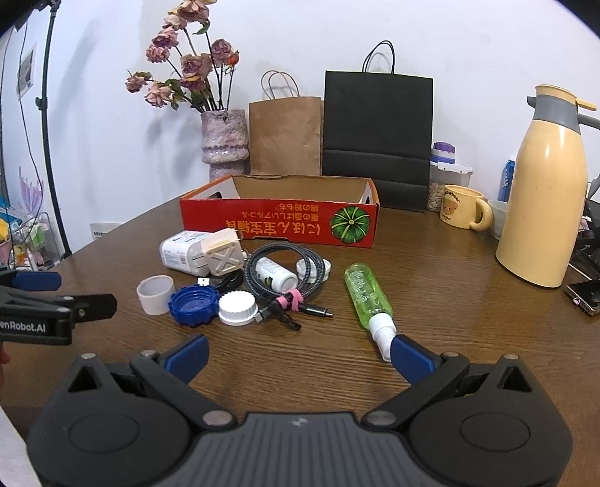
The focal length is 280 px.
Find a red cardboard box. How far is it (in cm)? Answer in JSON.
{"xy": [332, 210], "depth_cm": 40.3}
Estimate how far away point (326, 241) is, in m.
0.430
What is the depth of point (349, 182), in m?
0.593
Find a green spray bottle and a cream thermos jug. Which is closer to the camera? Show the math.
Green spray bottle: at (374, 310), depth ≈ 24.5 cm
Cream thermos jug: at (536, 254), depth ≈ 30.7 cm
Compare the depths: 24.5 < 30.7
Closer: green spray bottle
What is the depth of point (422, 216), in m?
0.582
